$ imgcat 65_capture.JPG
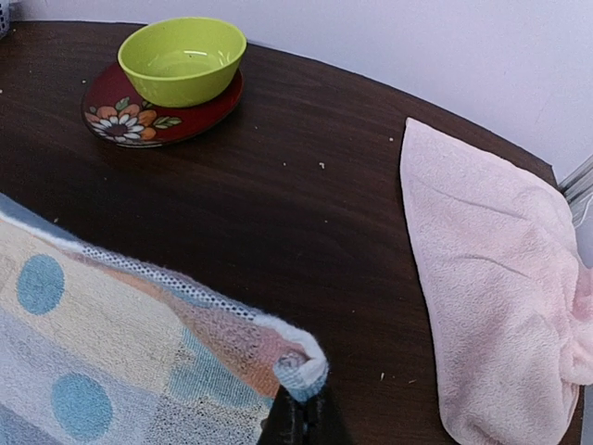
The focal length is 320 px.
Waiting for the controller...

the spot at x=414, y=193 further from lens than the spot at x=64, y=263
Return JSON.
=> {"value": true}
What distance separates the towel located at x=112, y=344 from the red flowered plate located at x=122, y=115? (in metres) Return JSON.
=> {"value_m": 0.197}
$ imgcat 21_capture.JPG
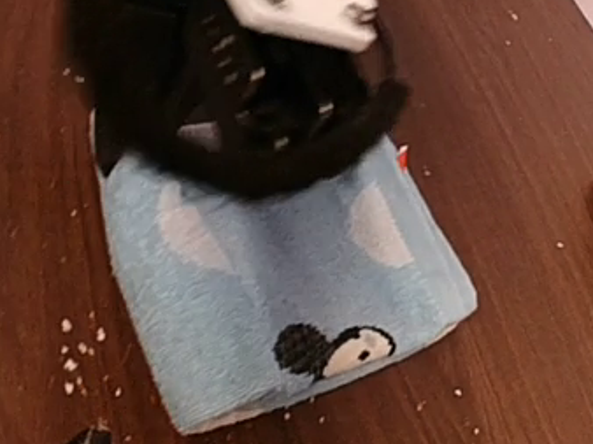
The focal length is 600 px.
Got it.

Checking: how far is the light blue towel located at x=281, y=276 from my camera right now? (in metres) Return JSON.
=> {"value_m": 0.228}
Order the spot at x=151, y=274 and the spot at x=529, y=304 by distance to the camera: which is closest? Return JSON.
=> {"value": "spot at x=151, y=274"}
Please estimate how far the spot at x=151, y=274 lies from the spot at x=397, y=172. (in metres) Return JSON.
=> {"value_m": 0.132}
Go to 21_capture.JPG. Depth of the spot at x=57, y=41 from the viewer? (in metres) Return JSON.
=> {"value_m": 0.259}
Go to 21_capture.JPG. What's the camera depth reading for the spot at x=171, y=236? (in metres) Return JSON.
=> {"value_m": 0.197}
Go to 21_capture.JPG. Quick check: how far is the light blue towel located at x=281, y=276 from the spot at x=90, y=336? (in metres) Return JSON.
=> {"value_m": 0.076}
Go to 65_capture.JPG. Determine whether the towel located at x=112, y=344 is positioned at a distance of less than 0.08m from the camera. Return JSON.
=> {"value": false}
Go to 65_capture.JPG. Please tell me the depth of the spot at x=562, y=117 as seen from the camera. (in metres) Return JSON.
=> {"value_m": 0.291}
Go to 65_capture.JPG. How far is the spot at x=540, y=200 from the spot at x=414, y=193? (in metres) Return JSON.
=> {"value_m": 0.186}
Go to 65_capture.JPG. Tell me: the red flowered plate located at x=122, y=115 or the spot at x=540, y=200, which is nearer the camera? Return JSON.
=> {"value": "red flowered plate located at x=122, y=115"}
